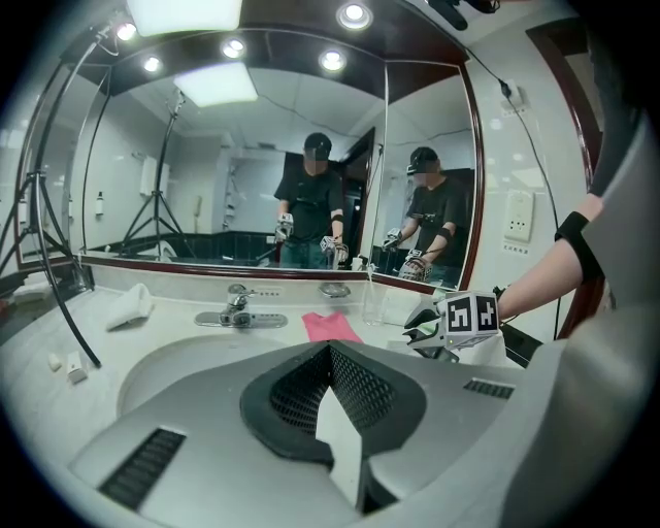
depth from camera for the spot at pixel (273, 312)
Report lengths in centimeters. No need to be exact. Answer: 47 cm.
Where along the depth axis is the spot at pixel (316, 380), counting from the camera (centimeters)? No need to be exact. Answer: 9 cm.
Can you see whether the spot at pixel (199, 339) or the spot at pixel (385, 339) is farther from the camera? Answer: The spot at pixel (385, 339).
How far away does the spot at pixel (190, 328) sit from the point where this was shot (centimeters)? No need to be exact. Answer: 32 cm.
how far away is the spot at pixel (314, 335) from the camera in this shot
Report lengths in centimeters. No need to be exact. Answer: 38 cm.
